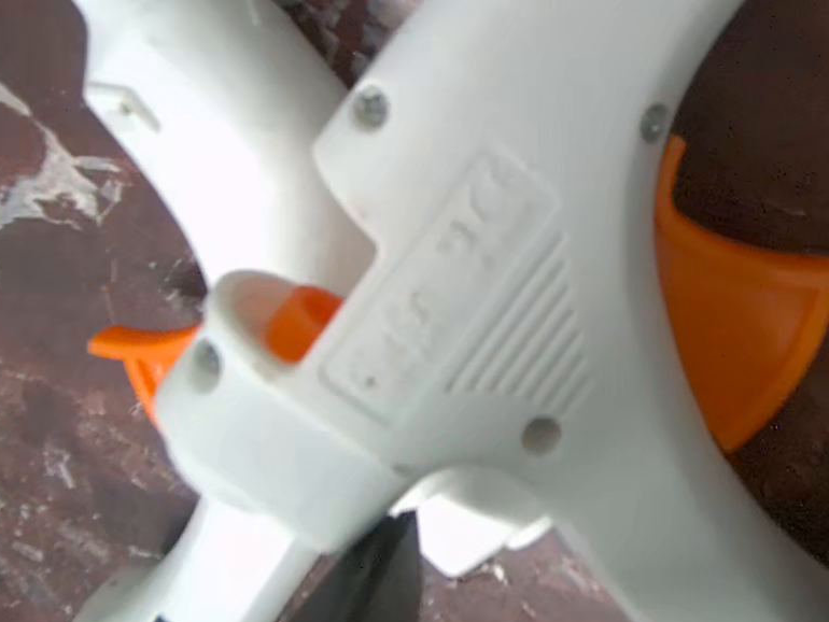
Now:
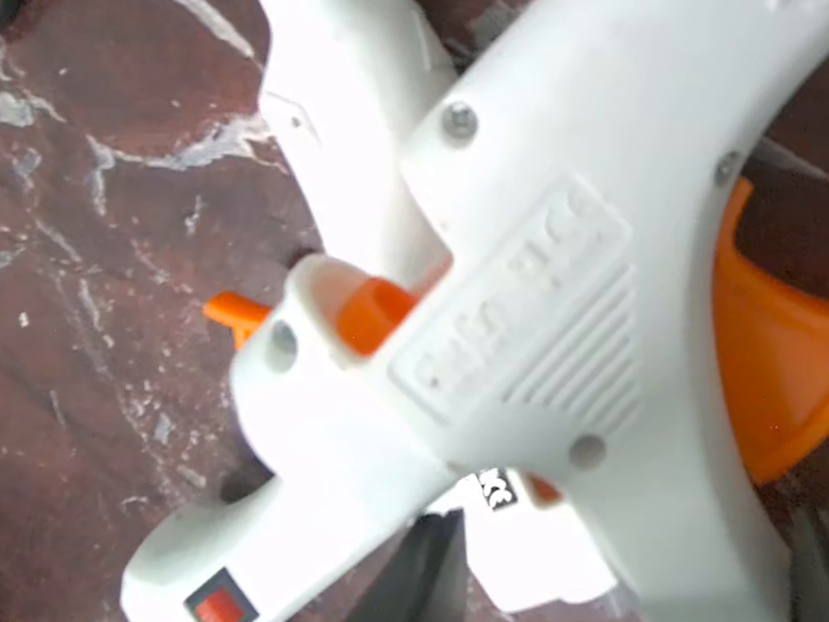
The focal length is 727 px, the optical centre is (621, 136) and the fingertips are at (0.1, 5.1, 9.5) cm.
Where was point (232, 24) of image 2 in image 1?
[4, 84]
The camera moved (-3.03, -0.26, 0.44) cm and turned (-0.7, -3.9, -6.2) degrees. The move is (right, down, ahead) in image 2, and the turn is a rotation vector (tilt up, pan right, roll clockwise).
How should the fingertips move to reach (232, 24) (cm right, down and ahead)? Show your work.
In image 1: (4, 84)
Lens distortion: small
Without the rotation = (4, 84) rotated by (0.7, 3.9, 6.2) degrees = (93, 18)
Parallax in x = 93 - 232 = -139 px
Pixels from centre = 93 - 621 = -528 px
Depth = (focal length * move right - pixels from centre * move ahead) / parallax = (727 * (-3.03) - (-528) * 0.44) / (-139) = (-2202.81 - (-232.32)) / (-139) = -1970.49 / (-139) = 14.2 cm
Right of the camera ≈ -7.6 cm
Down from the camera ≈ -2.0 cm
From the fingertips = (right, down, depth) - fingertips = (-7.6, -2.0, 14.2) - (0.1, 5.1, 9.5) = (-7.7, -7.1, 4.7) cm
Would the fingertips close on that exact spot? no
